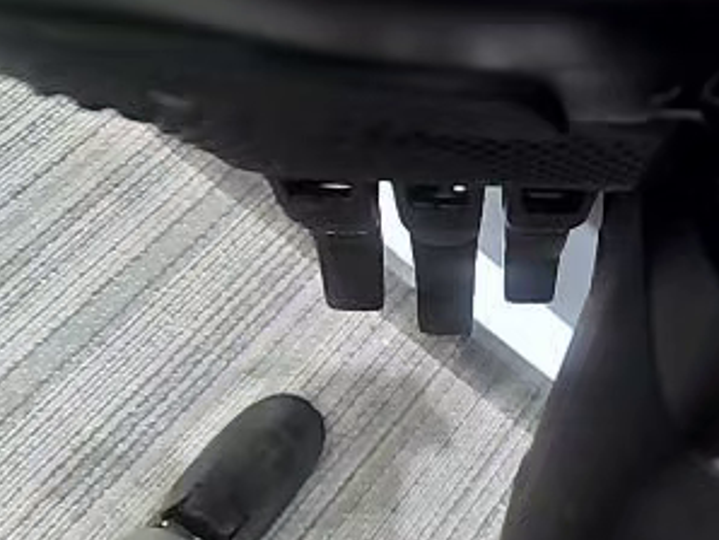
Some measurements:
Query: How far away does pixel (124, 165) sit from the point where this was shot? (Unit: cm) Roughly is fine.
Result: 60cm
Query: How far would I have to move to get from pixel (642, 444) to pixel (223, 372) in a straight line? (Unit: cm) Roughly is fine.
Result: 52cm
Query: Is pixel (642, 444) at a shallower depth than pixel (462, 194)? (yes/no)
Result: Yes
